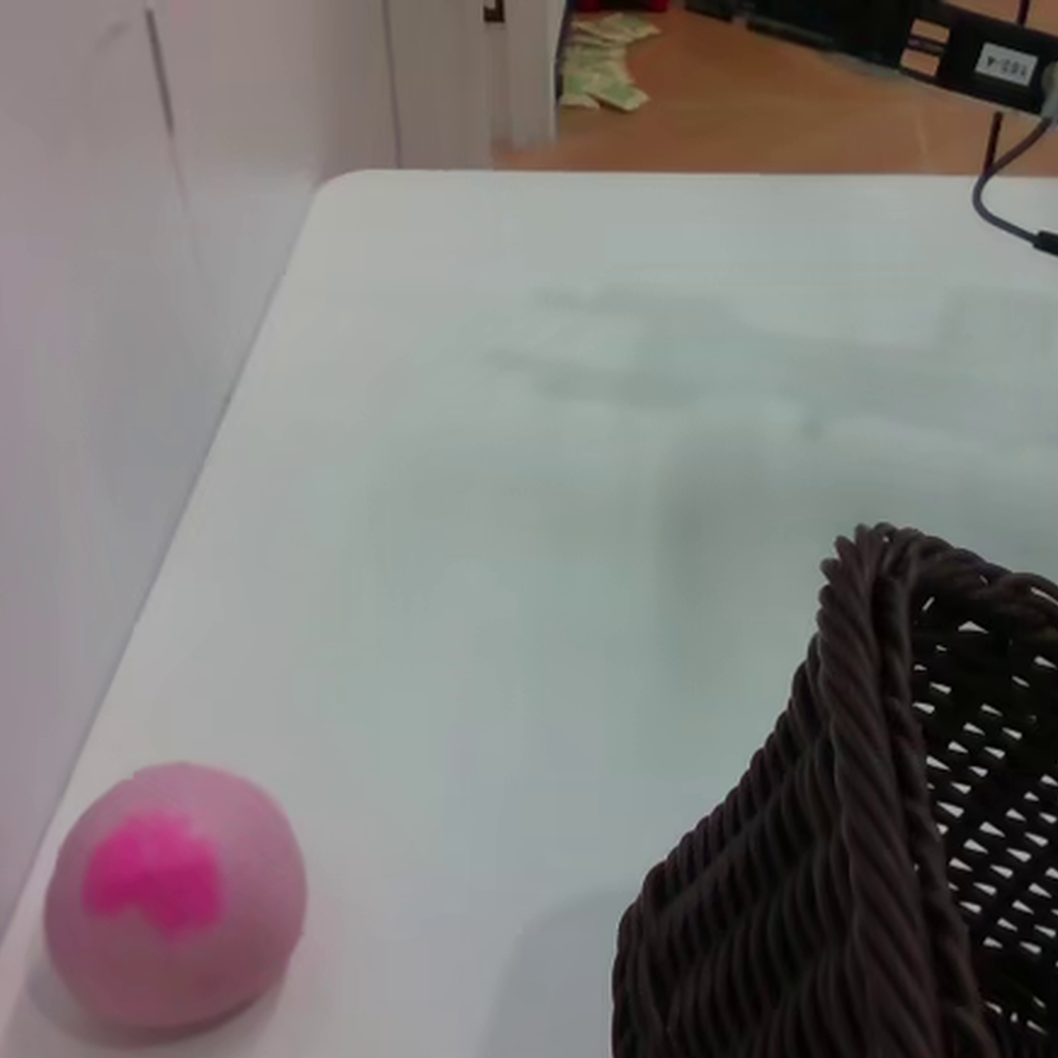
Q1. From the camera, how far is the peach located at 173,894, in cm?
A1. 35.3

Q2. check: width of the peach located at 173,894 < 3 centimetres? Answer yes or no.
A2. No

